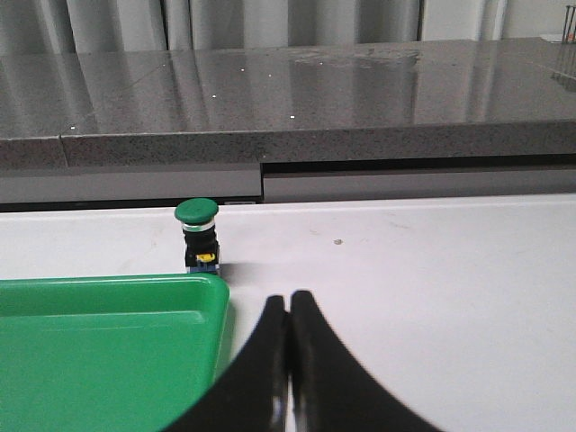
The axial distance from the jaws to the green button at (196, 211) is 0.262 m.
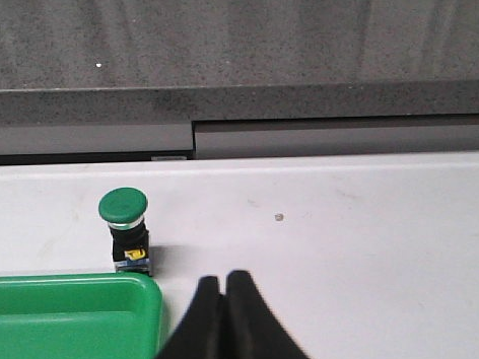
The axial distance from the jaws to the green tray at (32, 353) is 0.213 m.
